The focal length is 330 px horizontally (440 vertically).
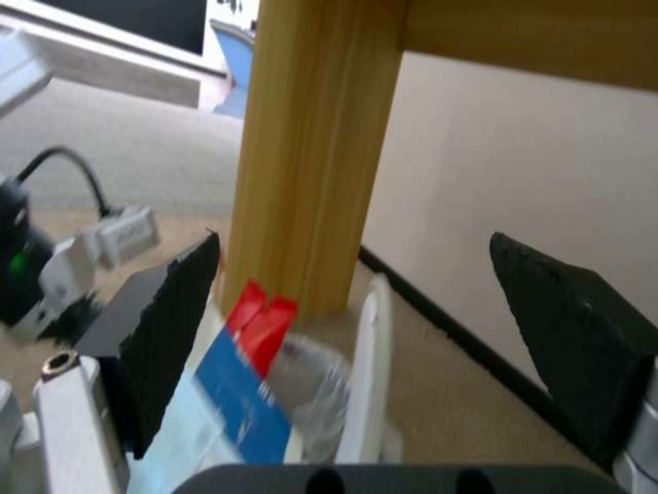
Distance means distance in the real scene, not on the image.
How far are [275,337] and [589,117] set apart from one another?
0.92 m

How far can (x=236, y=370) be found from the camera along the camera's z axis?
299mm

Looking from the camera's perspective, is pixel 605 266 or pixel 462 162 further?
pixel 462 162

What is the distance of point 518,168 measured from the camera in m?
0.97

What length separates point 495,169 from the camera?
102.5 centimetres

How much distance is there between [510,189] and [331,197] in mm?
537

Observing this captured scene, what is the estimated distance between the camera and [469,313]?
1093 millimetres

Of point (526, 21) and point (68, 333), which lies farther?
point (526, 21)

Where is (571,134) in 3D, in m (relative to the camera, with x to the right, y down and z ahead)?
(0.630, -0.221, 0.863)

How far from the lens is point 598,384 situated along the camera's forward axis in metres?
0.08

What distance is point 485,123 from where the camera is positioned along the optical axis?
1045 mm

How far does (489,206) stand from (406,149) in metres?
0.38

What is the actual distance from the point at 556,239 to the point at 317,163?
26.16 inches

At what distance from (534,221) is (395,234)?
0.51 m

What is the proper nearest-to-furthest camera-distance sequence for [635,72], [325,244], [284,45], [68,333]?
[68,333], [635,72], [284,45], [325,244]

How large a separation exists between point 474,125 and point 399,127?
31.7 cm

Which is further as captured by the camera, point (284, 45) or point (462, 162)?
point (462, 162)

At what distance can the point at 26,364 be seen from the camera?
25.34 inches

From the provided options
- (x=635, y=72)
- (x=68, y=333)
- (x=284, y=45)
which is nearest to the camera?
(x=68, y=333)

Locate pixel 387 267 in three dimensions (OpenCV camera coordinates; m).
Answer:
(0.236, 0.064, 1.368)

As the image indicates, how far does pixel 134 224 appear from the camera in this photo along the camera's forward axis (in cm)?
27.3

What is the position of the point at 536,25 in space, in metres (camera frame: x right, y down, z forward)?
(0.359, -0.288, 0.575)

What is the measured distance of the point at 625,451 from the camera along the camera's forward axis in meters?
0.08
